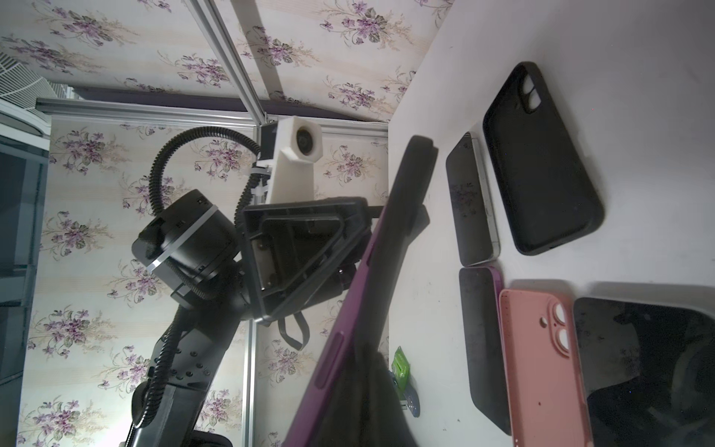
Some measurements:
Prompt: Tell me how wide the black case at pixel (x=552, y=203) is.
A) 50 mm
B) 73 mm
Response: B) 73 mm

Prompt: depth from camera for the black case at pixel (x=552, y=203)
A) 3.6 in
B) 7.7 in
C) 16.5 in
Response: B) 7.7 in

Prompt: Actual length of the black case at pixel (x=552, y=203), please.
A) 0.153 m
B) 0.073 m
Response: A) 0.153 m

